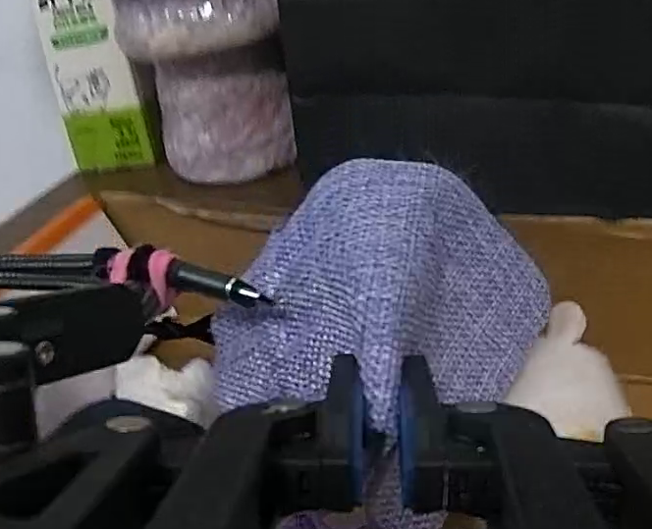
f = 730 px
Range to point 436,437 in inches? Roughly is fine.
4 inches.

Using depth, how far is point 592,152 from point 302,54 in inches? Roughly is fine.
7 inches.

How far is point 290,261 from point 125,116 in inches? Roughly is fine.
16 inches.

How far from point 570,458 is point 148,399 in inches? Roughly is fine.
8 inches.

